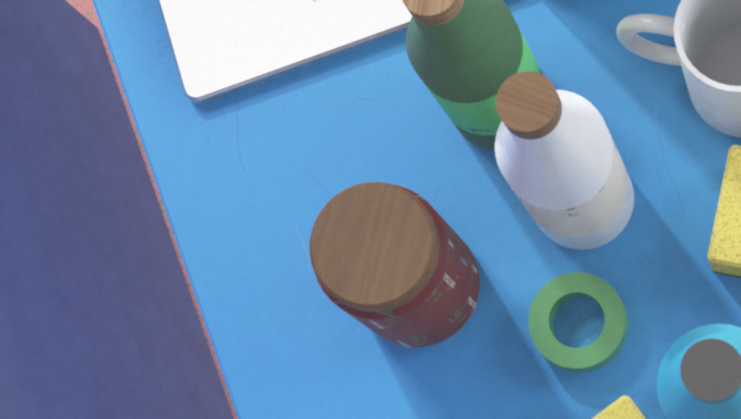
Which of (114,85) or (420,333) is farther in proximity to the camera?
(114,85)

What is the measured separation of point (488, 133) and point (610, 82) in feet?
0.289

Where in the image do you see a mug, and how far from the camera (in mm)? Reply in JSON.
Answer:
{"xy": [704, 48], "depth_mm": 1268}

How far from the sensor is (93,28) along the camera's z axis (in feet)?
6.738

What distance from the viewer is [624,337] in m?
1.238

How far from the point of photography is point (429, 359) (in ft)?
4.165

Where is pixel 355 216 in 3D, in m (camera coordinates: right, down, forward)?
(-0.008, 0.004, 1.156)

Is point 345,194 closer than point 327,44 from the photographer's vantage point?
Yes

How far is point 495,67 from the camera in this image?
1.145 m

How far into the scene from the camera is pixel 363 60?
131.5 cm

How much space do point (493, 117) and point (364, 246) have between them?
11.6cm

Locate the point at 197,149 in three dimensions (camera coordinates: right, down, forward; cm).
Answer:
(-10.5, -3.6, 132.6)

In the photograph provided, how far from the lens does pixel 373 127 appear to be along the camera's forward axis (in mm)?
1305

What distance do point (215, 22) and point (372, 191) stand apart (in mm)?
221

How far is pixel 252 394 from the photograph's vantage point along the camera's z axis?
128.8 cm

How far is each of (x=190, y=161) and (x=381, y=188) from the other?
206mm

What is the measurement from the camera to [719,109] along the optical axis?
1205 mm

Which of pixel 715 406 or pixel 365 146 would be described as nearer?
pixel 715 406
